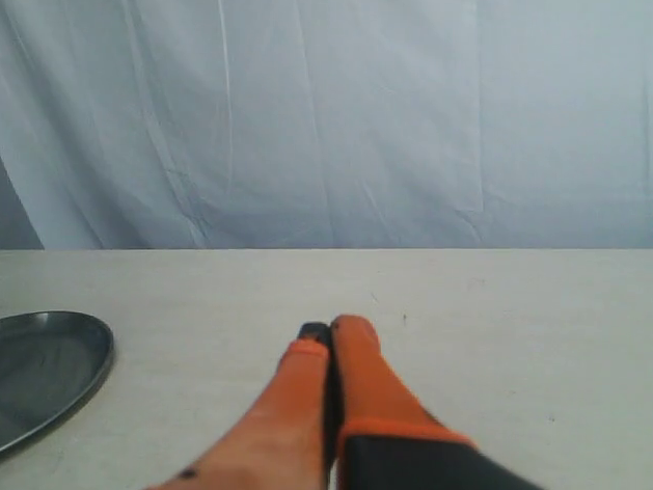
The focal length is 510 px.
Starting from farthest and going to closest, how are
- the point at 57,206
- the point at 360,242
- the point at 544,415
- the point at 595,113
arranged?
the point at 57,206 > the point at 360,242 > the point at 595,113 > the point at 544,415

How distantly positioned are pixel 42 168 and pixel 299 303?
2.130 ft

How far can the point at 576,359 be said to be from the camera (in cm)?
44.9

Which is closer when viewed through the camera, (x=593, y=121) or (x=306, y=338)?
(x=306, y=338)

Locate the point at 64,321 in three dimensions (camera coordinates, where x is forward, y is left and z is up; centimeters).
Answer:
(61.0, 30.6, -8.9)

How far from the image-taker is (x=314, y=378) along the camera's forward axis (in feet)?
0.294

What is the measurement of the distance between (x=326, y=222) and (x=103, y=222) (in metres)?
0.455

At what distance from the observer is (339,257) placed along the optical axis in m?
0.705

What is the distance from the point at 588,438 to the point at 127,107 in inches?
32.22

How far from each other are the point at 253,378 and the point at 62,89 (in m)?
0.689

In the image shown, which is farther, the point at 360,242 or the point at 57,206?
the point at 57,206

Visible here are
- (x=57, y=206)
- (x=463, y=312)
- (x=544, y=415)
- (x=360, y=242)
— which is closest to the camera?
(x=544, y=415)

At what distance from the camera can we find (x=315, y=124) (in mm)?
800

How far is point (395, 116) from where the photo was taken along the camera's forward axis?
76.1cm

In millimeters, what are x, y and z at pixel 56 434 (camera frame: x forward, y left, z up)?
(443, 228, -159)

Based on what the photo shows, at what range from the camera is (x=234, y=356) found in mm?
520

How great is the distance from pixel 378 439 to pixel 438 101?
0.720 metres

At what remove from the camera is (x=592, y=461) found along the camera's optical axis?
352 mm

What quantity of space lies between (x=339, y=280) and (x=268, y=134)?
314 mm

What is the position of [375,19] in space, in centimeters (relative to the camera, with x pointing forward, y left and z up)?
(70.7, -6.8, 31.7)

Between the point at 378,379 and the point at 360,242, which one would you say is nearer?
the point at 378,379

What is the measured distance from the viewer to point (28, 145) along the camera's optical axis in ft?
3.072

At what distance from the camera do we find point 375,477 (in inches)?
2.43
